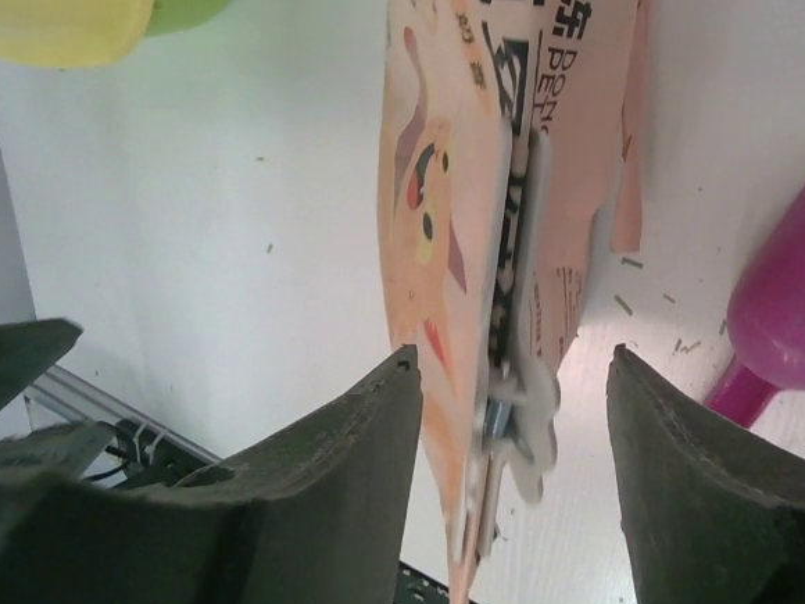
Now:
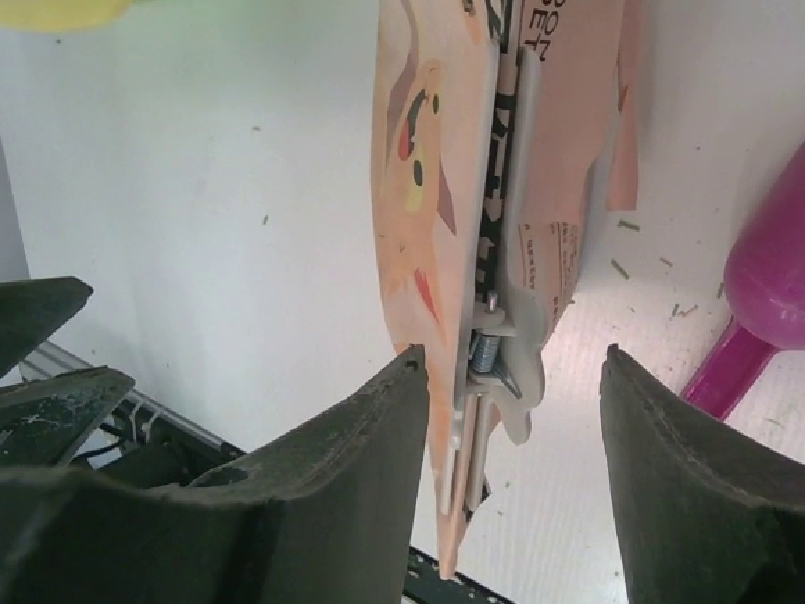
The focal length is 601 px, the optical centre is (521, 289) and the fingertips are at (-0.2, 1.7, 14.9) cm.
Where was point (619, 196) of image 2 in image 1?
[623, 238]
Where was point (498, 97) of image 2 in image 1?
[511, 176]
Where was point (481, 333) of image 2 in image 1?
[495, 399]
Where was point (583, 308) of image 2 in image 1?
[587, 342]
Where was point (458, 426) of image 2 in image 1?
[473, 488]
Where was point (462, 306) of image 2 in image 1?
[475, 364]
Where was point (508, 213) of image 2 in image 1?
[520, 284]
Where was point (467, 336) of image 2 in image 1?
[481, 399]
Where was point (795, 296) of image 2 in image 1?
[797, 340]
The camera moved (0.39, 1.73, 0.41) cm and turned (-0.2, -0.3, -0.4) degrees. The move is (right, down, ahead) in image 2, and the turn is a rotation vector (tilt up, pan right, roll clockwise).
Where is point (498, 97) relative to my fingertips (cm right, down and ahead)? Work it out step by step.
In image 1: (511, 176)
Lens distortion: small
Without the rotation = (511, 176) rotated by (0.2, 0.3, 0.4) degrees = (515, 174)
Disparity in y = 174 - 97 = 77 px
Pixels from centre = 174 - 289 = -115 px
Depth = (focal length * move down - pixels from centre * move ahead) / disparity = (601 * 1.73 - (-115) * 0.41) / 77 = (1039.73 - (-47.15)) / 77 = 1086.88 / 77 = 14.1 cm
Right of the camera = (x - centre x) * depth / focal length = (498 - 521) * 14.1 / 601 = -0.5 cm
Down from the camera = (y - centre y) * depth / focal length = (97 - 289) * 14.1 / 601 = -4.5 cm
From the fingertips = (right, down, depth) - fingertips = (-0.5, -4.5, 14.1) - (-0.2, 1.7, 14.9) = (-0.3, -6.2, -0.8) cm
Between the fingers? no
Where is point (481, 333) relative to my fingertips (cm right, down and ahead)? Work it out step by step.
In image 1: (495, 399)
Lens distortion: small
Without the rotation = (495, 399) rotated by (0.2, 0.3, 0.4) degrees = (497, 397)
Disparity in y = 397 - 333 = 64 px
Pixels from centre = 397 - 289 = 108 px
Depth = (focal length * move down - pixels from centre * move ahead) / disparity = (601 * 1.73 - 108 * 0.41) / 64 = (1039.73 - 44.28) / 64 = 995.45 / 64 = 15.6 cm
Right of the camera = (x - centre x) * depth / focal length = (481 - 521) * 15.6 / 601 = -1.0 cm
Down from the camera = (y - centre y) * depth / focal length = (333 - 289) * 15.6 / 601 = 1.1 cm
From the fingertips = (right, down, depth) - fingertips = (-1.0, 1.1, 15.6) - (-0.2, 1.7, 14.9) = (-0.8, -0.6, 0.7) cm
Between the fingers? maybe
